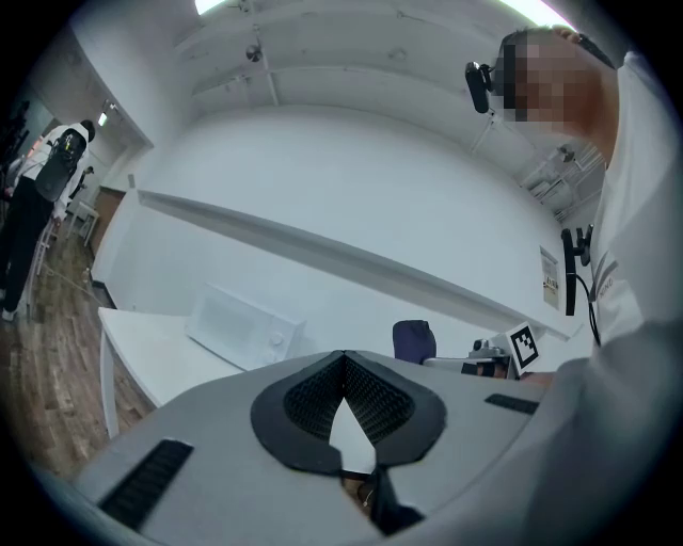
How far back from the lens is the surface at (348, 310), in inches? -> 38.2 inches.
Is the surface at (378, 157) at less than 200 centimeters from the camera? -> Yep.
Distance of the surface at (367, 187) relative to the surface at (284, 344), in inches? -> 41.6 inches.
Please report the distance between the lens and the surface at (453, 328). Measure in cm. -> 94.3 centimeters.
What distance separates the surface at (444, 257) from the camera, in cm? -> 91.0 centimeters.
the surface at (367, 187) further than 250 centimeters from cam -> Nope.
